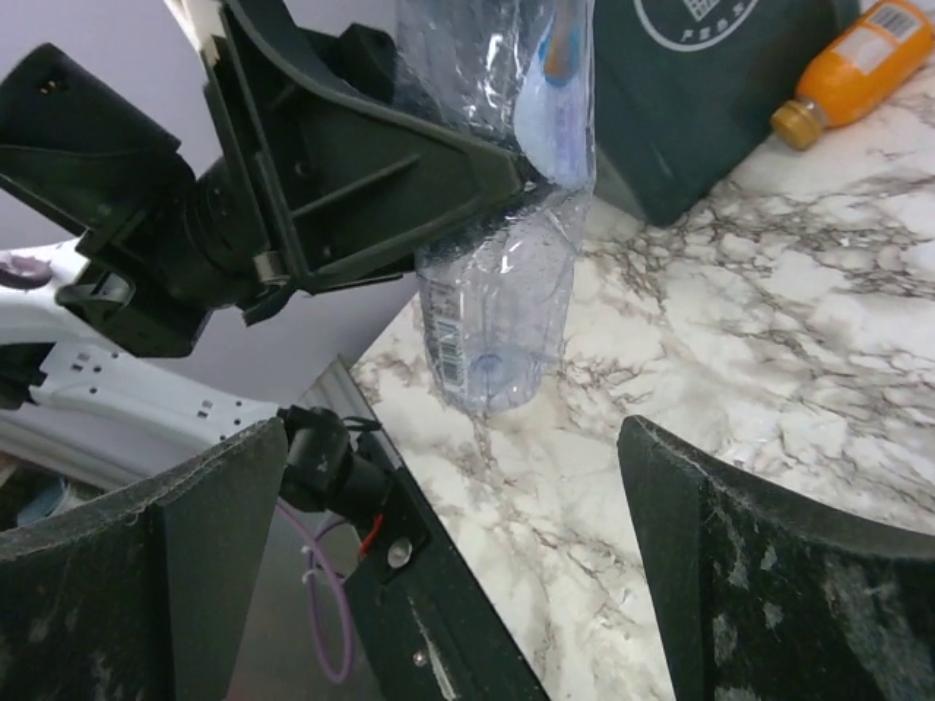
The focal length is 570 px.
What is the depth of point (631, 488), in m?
0.14
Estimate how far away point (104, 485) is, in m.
0.74
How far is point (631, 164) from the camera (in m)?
0.50
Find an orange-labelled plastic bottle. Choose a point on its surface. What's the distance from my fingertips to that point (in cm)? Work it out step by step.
Where the fingertips would meet: pixel (449, 430), depth ≈ 14.9 cm
Orange-labelled plastic bottle: pixel (884, 47), depth ≈ 44.7 cm
Forward = object depth − fingertip depth = 44.7 − 14.9 = 29.8 cm
Right of the fingertips ≈ 33.1 cm
Down from the fingertips ≈ -26.2 cm
Total distance = √(forward² + right² + down²) = √(29.8² + 33.1² + (-26.2)²) = 51.7 cm
